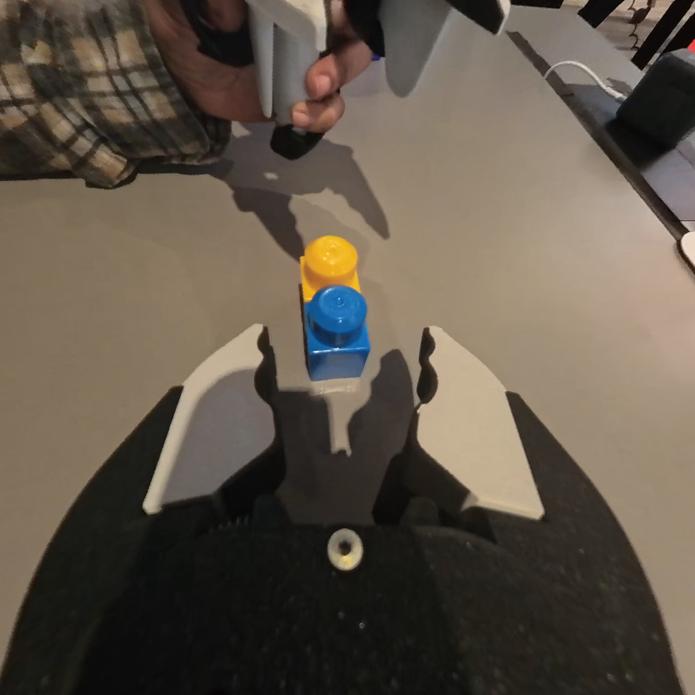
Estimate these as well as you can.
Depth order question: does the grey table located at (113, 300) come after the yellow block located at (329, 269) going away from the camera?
yes

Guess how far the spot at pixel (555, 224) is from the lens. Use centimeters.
~26.1 centimeters

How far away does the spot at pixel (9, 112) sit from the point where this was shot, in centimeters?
~18.6 centimeters

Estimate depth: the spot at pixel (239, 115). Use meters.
~0.205 meters

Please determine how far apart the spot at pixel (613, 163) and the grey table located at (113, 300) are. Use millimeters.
~483 millimeters

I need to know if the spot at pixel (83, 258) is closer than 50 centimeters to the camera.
yes

